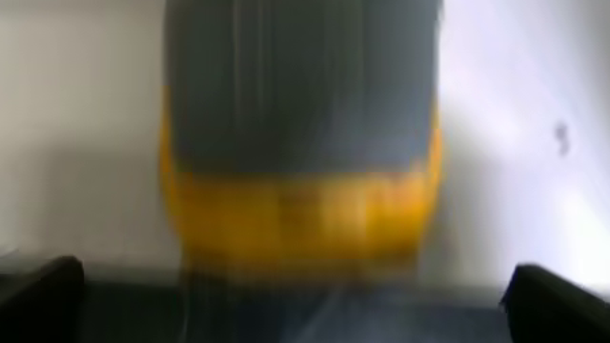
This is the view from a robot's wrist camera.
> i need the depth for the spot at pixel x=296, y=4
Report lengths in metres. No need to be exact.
approximately 0.07 m
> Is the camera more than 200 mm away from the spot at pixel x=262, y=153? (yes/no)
no
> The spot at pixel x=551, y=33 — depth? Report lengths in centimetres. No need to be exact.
approximately 14 cm
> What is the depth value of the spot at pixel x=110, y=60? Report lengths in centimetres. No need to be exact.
approximately 13 cm
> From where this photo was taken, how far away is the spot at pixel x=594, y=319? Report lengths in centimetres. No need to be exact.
approximately 8 cm
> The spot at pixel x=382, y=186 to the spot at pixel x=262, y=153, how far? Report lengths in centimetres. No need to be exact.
approximately 2 cm
